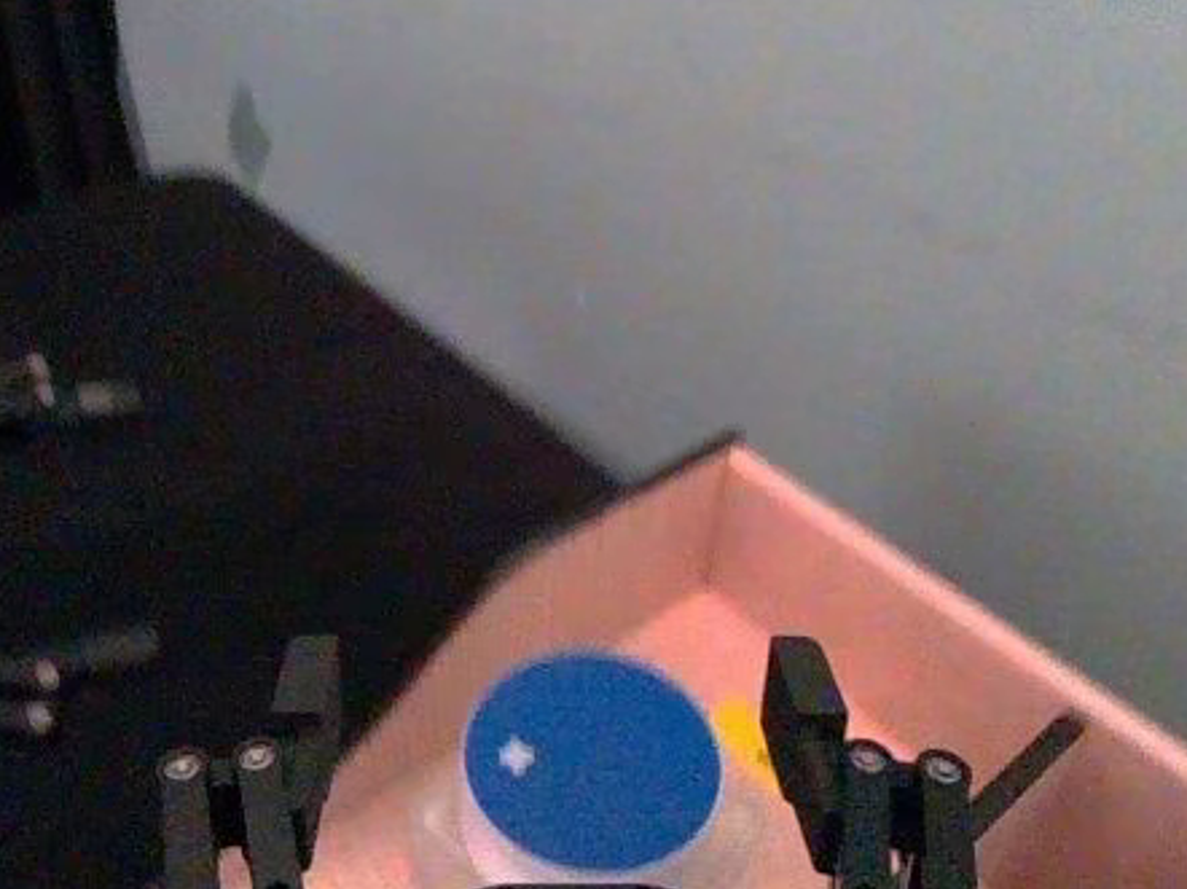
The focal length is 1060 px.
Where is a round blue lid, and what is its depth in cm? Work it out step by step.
Position in the image: (592, 758)
Opposite edges: (465, 761), (718, 761)
Span in pixels = 718 - 465 = 253 px
True span: about 5.0 cm
Depth = focal length * true span / span in pixels = 1060 * 5.0 / 253 = 20.9 cm
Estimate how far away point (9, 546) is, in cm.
45.6
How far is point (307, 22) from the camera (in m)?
0.601
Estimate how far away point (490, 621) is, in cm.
26.4
